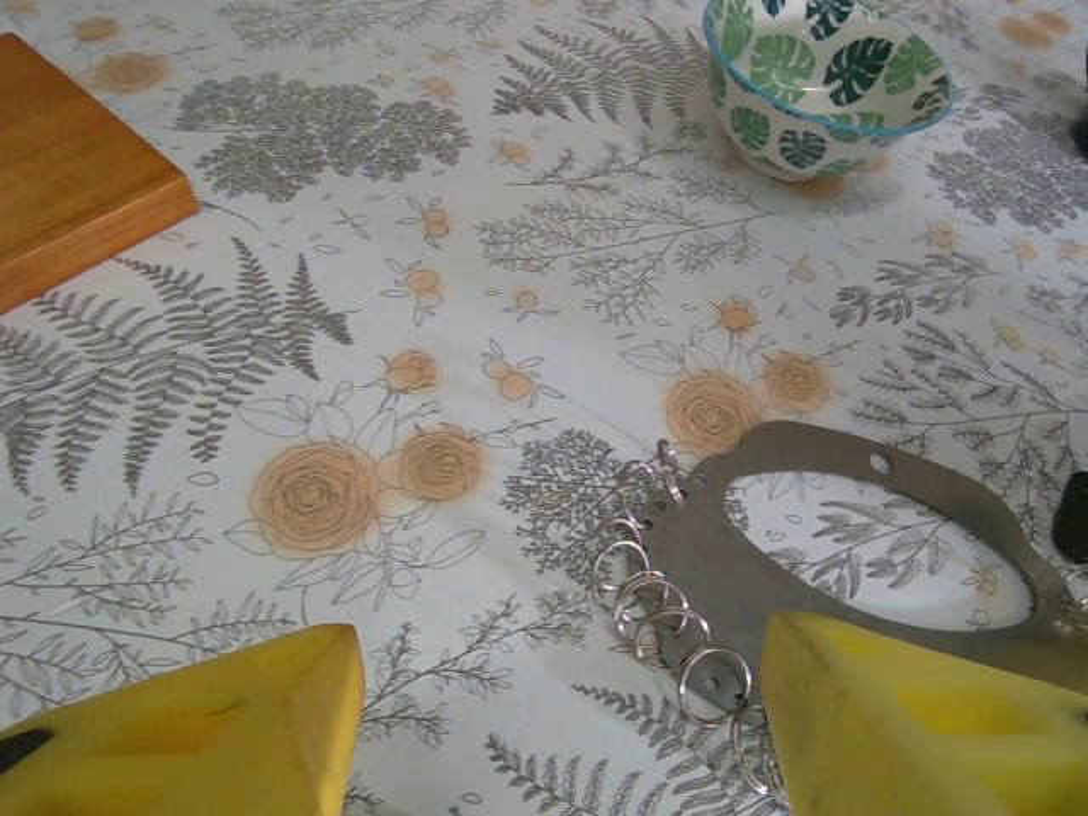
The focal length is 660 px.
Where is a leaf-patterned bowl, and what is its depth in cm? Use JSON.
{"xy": [821, 84], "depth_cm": 35.8}
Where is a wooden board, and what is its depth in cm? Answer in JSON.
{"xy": [89, 191], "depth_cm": 24.5}
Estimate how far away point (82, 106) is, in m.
0.266
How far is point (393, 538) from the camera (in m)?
0.211
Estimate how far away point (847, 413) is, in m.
0.266
